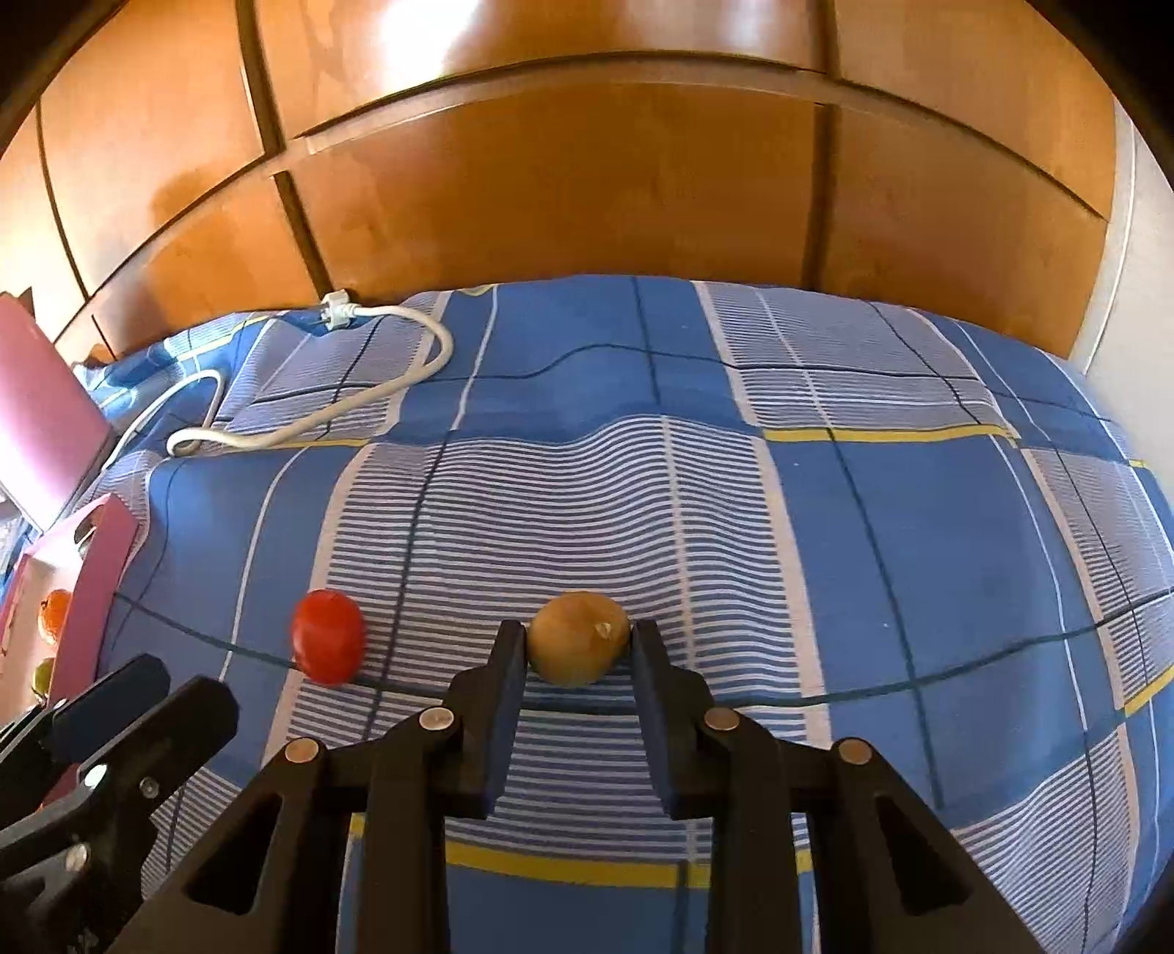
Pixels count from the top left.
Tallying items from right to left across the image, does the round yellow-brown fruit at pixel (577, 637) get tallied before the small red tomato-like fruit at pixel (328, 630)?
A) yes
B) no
A

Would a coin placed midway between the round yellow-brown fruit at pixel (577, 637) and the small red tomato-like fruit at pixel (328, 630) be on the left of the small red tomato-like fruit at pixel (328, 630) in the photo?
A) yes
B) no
B

